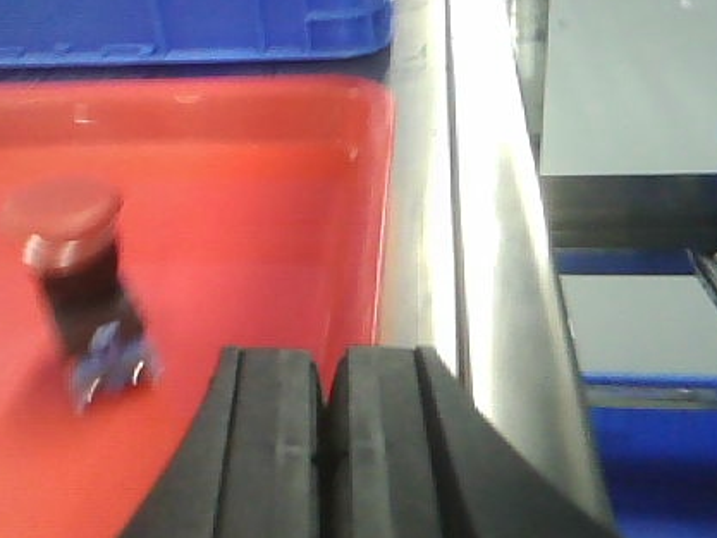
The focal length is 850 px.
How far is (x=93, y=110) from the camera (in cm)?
44.0

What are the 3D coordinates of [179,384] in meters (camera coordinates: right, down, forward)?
(-0.062, 0.040, 0.302)

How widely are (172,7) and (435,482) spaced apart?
0.474 meters

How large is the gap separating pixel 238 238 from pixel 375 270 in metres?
0.099

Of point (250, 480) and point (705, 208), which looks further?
point (705, 208)

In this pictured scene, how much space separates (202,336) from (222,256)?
0.165 ft

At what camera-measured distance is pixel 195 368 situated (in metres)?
0.307

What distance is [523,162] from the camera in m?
0.369

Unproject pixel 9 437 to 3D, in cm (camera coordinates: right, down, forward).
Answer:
(-11.7, 5.6, 28.9)

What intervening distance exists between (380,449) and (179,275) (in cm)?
27.2

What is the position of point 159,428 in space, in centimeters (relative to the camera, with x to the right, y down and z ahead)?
(-6.6, 5.3, 28.6)

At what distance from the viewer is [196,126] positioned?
1.434 feet

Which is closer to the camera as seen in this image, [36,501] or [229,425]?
[229,425]

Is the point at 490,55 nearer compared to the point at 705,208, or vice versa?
the point at 490,55

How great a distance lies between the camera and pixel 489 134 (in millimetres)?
390

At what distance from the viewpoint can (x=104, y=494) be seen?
0.267 metres

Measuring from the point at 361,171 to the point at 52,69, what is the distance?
0.273 metres

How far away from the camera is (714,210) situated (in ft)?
2.874

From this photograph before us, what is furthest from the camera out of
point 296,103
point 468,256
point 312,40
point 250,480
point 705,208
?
point 705,208

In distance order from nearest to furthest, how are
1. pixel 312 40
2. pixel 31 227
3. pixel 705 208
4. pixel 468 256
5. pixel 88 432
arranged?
pixel 31 227 → pixel 88 432 → pixel 468 256 → pixel 312 40 → pixel 705 208

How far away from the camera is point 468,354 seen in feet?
0.919

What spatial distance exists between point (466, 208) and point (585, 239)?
617 mm

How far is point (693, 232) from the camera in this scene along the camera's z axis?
893 millimetres
